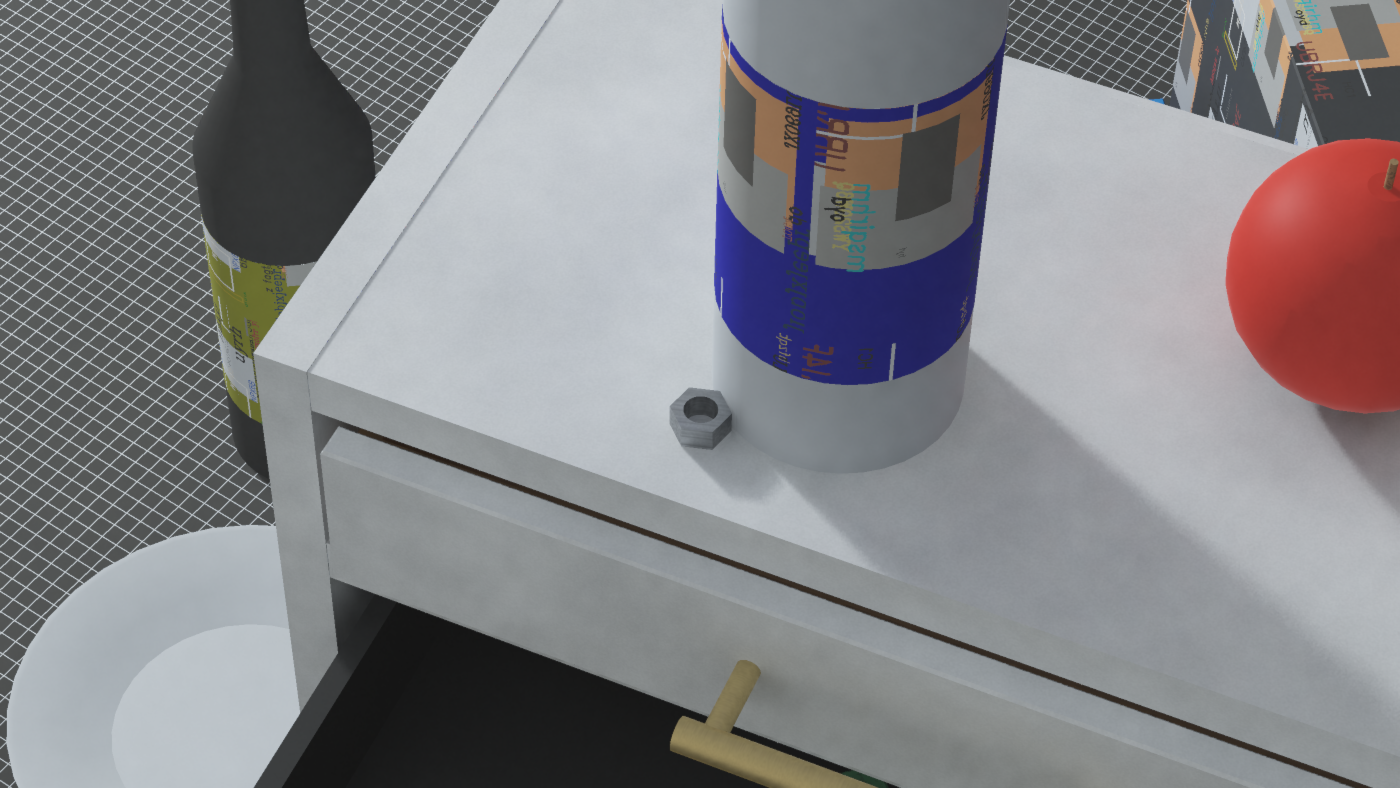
### Give the depth of the nut at pixel (700, 406) relative to the camera. (in m)
0.990m

### Please tell me the depth of point (1177, 272) as seen from the camera. (in m)
1.034m

### How much distance separates the camera from point (407, 480) (m)?
1.001m

### Tell me the distance from the viewpoint to point (349, 129). (in m)
1.396m

